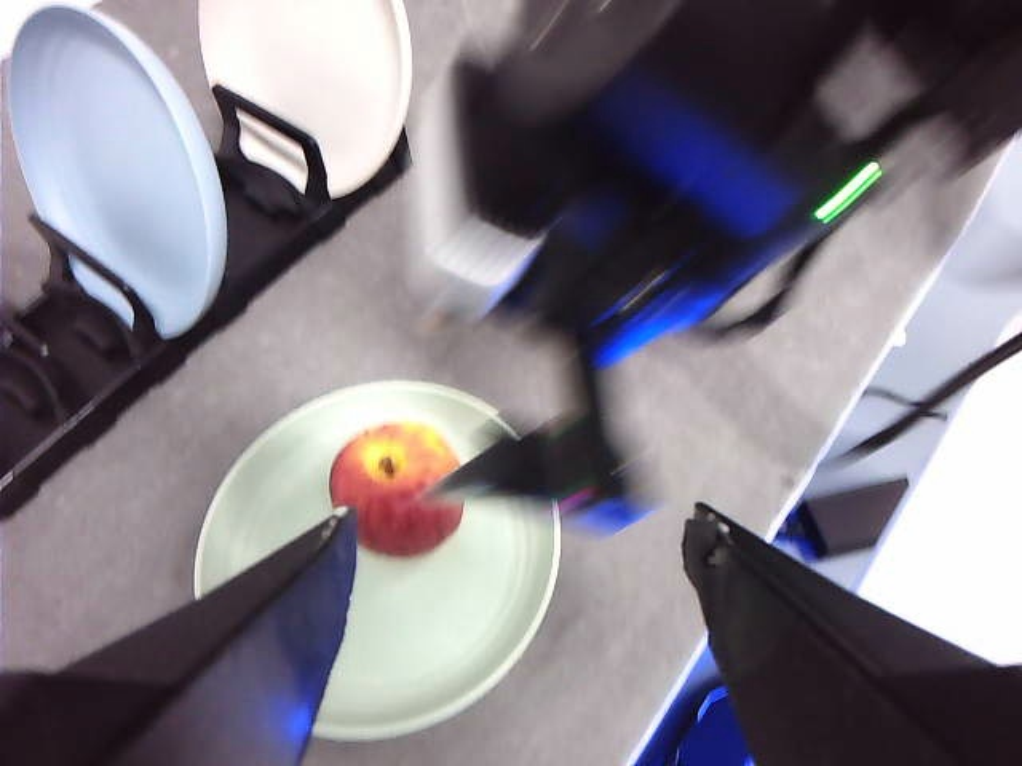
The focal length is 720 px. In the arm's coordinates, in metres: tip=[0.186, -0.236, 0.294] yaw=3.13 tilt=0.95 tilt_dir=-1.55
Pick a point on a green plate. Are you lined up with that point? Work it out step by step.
Green plate: at (441, 621)
Going straight down, the gripper lands at: (552, 750)
Offset right in the image ~ -0.059 m
Offset up in the image ~ 0.062 m
Image right, in the arm's axes = (cos(yaw), sin(yaw)) = (cos(3.13), sin(3.13)) = (-1.000, 0.012)
Image up, in the arm's axes = (-sin(yaw), cos(yaw)) = (-0.012, -1.000)
Move = offset right * image right + offset up * image up = -0.059 * (-1.000, 0.012) + 0.062 * (-0.012, -1.000) = (0.058, -0.063) m
New position = tip + move = (0.186, -0.236) + (0.058, -0.063) = (0.244, -0.299) m
Length of the move = sqrt(0.058**2 + (-0.063)**2) = 0.086 m
Lined up (within 0.02 m)? 0.086 >= 0.02, so no
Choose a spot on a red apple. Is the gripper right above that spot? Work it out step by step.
Red apple: at (380, 471)
Going straight down, the gripper lands at: (552, 750)
Offset right in the image ~ -0.083 m
Offset up in the image ~ 0.119 m
Image right, in the arm's axes = (cos(yaw), sin(yaw)) = (cos(3.13), sin(3.13)) = (-1.000, 0.012)
Image up, in the arm's axes = (-sin(yaw), cos(yaw)) = (-0.012, -1.000)
Move = offset right * image right + offset up * image up = -0.083 * (-1.000, 0.012) + 0.119 * (-0.012, -1.000) = (0.082, -0.120) m
New position = tip + move = (0.186, -0.236) + (0.082, -0.120) = (0.268, -0.356) m
Length of the move = sqrt(0.082**2 + (-0.120)**2) = 0.145 m
Lined up (within 0.02 m)? 0.145 >= 0.02, so no
